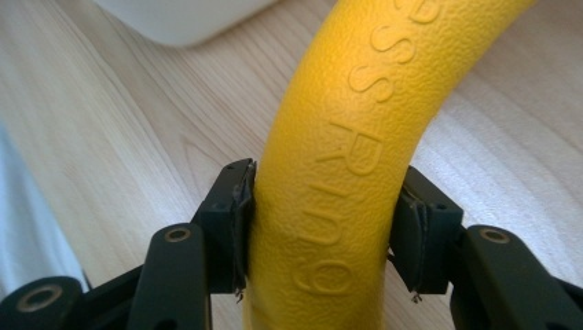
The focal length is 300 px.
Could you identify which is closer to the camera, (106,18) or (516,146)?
(516,146)

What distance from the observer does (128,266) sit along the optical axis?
0.566 ft

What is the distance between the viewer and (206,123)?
0.17m

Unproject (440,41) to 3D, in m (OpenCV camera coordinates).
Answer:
(0.034, -0.028, 0.067)

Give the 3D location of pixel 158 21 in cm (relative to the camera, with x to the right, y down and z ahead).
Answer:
(-6.4, -7.0, 14.5)

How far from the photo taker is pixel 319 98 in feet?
0.23

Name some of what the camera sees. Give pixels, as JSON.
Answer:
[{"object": "ring", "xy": [358, 88]}]

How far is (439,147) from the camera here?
141 mm

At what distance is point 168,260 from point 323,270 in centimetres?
3.5

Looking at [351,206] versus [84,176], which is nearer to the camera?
[351,206]

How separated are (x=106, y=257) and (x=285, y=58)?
0.513 ft

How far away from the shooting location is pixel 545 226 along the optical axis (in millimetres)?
128

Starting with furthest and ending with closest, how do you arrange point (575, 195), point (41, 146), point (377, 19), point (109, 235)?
point (41, 146) > point (109, 235) > point (575, 195) > point (377, 19)

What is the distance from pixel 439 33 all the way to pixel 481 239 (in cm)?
4.6

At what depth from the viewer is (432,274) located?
0.07m

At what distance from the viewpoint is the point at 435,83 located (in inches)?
2.74

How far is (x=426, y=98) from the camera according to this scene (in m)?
0.07

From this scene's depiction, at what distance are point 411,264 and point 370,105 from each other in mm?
41
